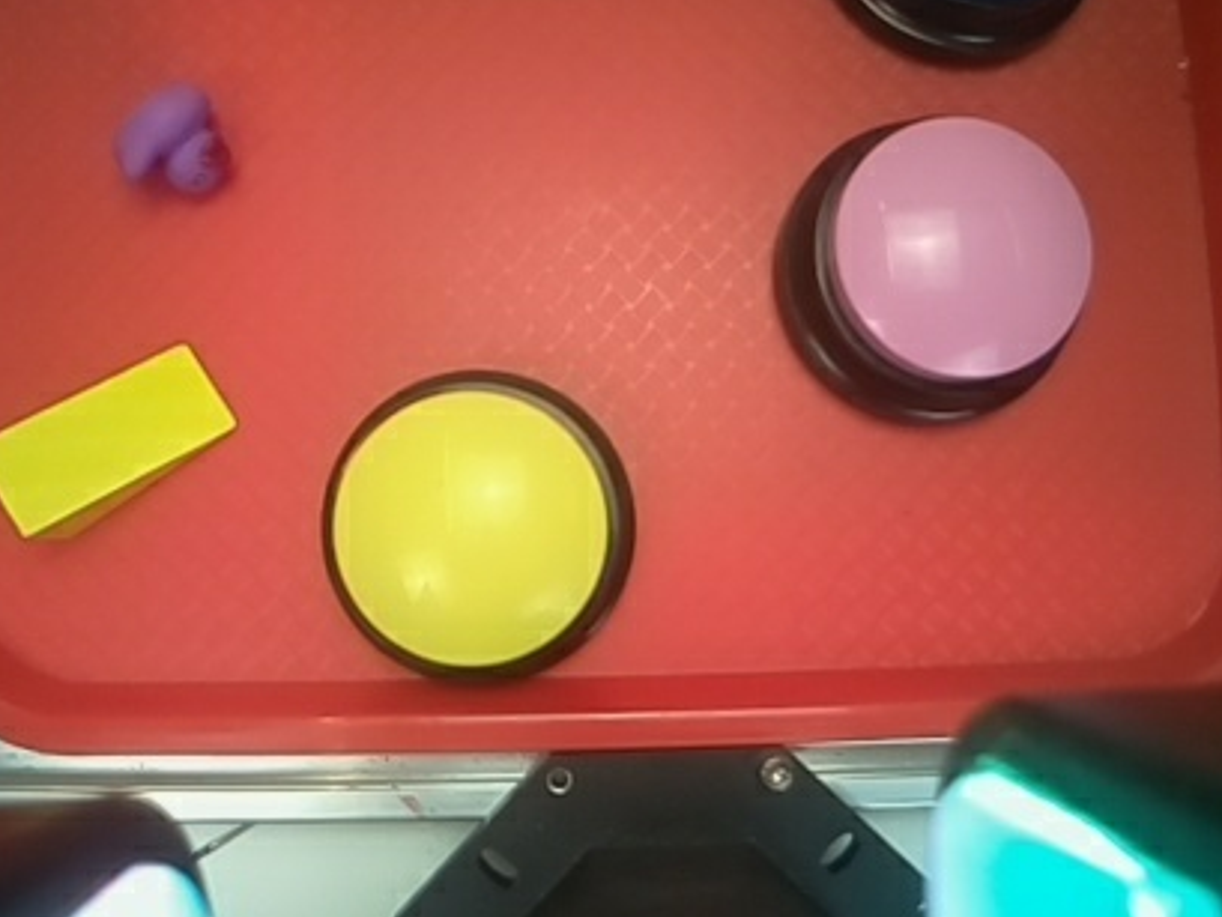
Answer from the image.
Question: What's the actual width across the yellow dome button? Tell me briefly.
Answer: 0.080m

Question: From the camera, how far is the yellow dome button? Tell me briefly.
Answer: Somewhere near 0.251m.

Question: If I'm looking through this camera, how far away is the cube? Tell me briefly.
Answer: Approximately 0.273m.

